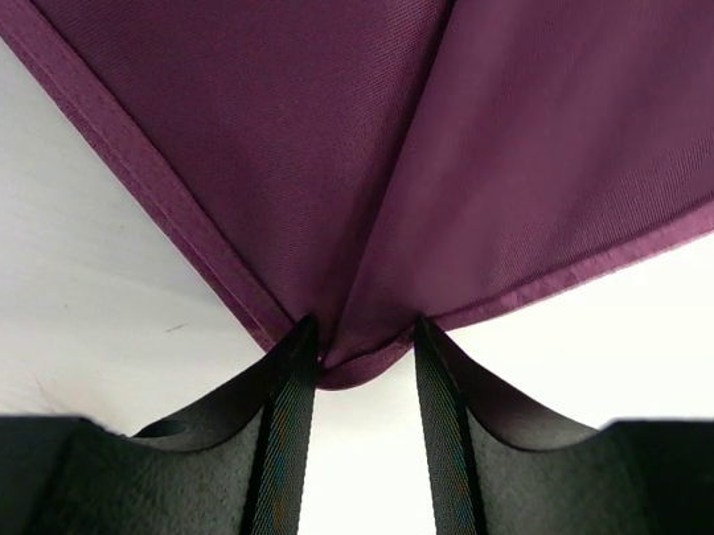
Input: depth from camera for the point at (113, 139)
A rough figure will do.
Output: The depth is 0.11 m.
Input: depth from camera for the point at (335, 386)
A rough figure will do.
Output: The depth is 0.16 m.
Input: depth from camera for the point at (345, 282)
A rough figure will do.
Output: The depth is 0.14 m.
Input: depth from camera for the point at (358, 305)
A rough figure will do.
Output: The depth is 0.14 m.
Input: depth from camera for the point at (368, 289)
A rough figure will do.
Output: The depth is 0.14 m.
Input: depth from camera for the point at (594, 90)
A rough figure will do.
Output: The depth is 0.11 m.
